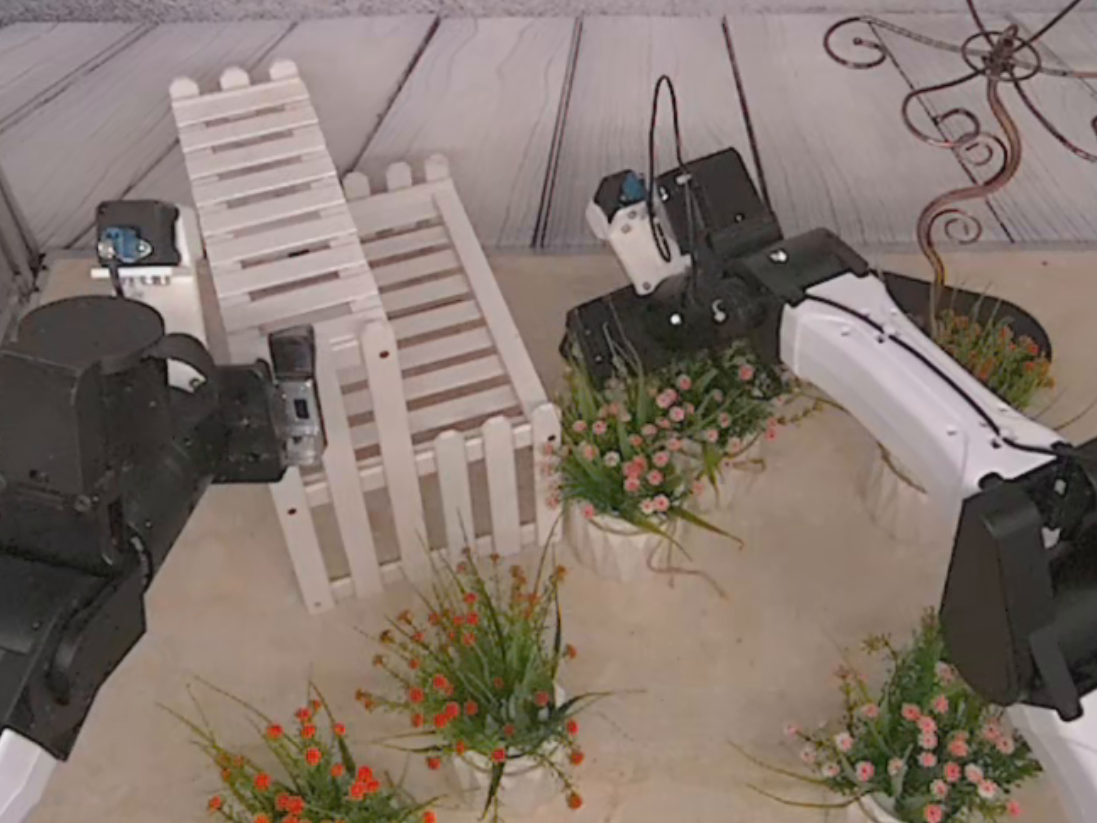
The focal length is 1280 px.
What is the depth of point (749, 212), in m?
0.840
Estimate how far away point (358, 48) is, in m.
1.100
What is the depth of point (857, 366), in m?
0.728
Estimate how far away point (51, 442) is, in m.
0.485
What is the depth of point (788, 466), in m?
1.079
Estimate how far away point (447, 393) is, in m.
0.970
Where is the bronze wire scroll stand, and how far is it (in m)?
(996, 60), 0.925 m
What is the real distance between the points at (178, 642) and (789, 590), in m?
0.473
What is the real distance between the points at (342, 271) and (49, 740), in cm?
42.5
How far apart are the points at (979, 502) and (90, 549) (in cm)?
41.5
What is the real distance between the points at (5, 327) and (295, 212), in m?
0.513
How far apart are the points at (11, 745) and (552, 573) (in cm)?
46.8
